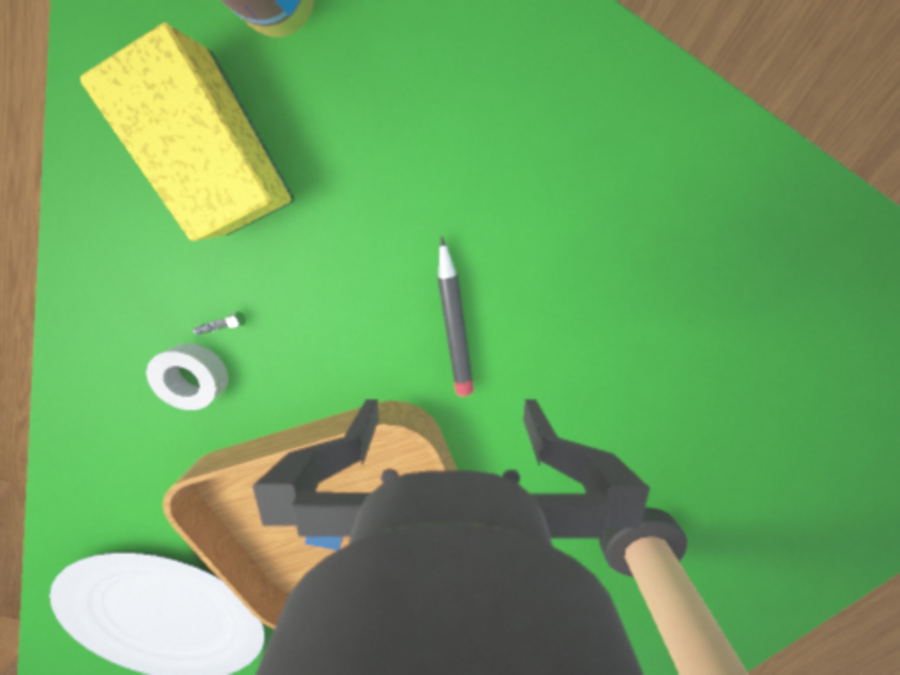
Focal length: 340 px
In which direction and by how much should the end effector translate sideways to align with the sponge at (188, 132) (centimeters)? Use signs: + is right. -16.1
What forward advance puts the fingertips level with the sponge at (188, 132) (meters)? 0.101
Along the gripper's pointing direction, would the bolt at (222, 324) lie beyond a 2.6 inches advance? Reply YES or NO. YES
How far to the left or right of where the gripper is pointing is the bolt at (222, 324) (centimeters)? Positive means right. -19.4
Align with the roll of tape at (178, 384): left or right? left
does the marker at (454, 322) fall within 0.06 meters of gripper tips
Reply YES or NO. NO
